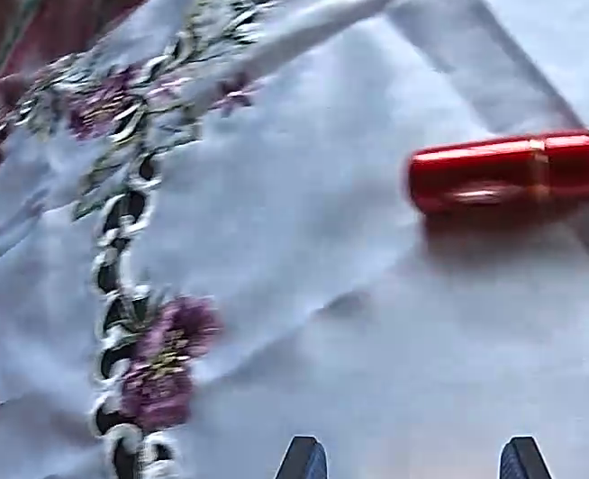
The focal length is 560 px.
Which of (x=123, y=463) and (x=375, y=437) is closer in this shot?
(x=375, y=437)

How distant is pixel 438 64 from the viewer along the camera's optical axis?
0.242 meters

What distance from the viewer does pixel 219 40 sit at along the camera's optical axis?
1.082 feet

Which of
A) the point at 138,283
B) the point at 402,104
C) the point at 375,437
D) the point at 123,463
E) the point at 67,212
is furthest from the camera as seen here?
the point at 67,212

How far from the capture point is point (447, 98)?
0.230 metres

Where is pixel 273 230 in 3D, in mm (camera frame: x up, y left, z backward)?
(4, 9, -238)

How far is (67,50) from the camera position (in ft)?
1.906

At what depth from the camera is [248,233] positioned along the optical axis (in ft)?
0.800

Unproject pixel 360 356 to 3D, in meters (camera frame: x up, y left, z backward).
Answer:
(-0.041, -0.023, -0.191)

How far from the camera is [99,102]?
1.197 feet

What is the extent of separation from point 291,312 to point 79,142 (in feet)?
0.724

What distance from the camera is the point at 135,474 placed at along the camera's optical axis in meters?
0.211

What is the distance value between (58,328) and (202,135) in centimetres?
12.7

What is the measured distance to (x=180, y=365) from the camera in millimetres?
227

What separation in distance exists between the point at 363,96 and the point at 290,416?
0.483 ft

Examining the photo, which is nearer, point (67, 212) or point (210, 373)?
point (210, 373)

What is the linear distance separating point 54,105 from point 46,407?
237 millimetres

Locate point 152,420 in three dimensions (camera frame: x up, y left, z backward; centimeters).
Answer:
(-7.3, 6.2, -21.9)

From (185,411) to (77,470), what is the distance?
68mm

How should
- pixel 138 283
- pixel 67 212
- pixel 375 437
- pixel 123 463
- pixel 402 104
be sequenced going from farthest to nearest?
pixel 67 212 → pixel 138 283 → pixel 402 104 → pixel 123 463 → pixel 375 437

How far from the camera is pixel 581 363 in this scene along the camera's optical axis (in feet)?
0.501

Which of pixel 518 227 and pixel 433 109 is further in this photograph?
pixel 433 109

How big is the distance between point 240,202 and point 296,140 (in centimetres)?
3.9
